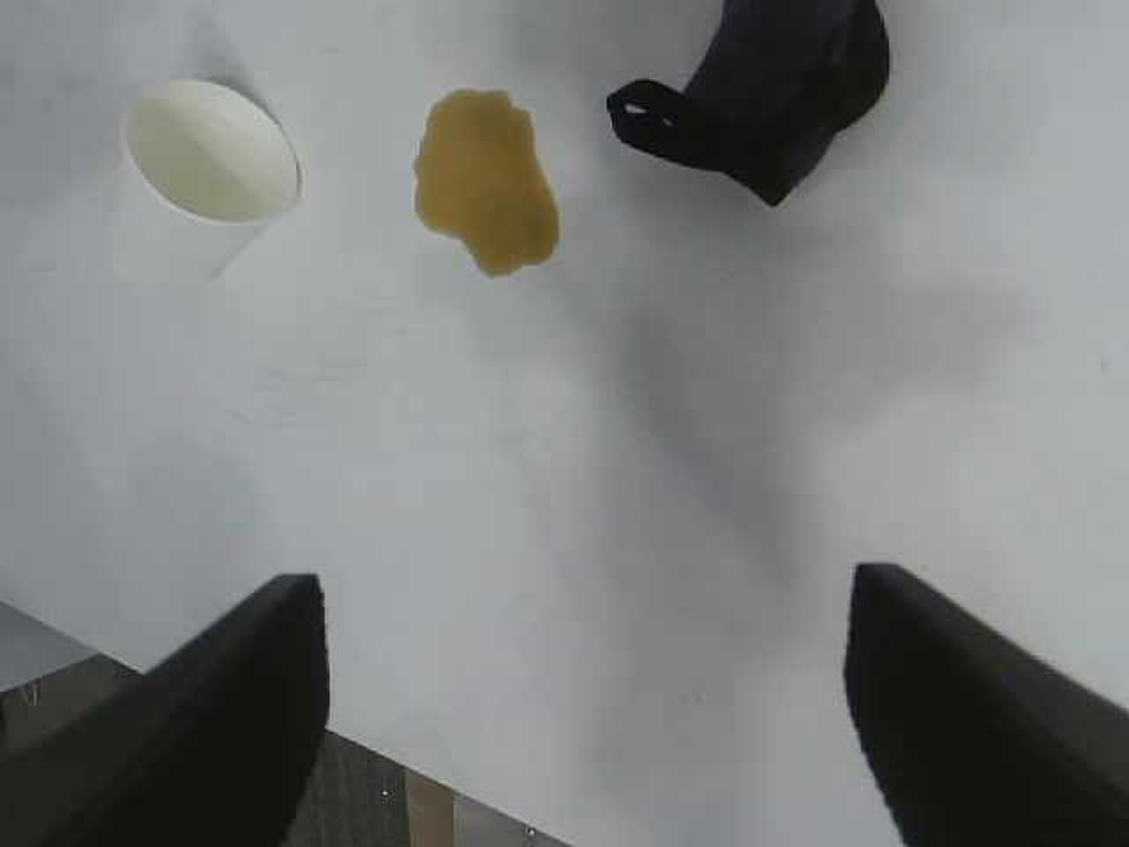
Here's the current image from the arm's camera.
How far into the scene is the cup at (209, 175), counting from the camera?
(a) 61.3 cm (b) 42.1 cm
(b)
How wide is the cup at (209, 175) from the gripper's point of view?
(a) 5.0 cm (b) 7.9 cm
(b)
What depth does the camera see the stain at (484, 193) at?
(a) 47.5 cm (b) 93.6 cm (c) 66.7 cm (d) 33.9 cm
(d)
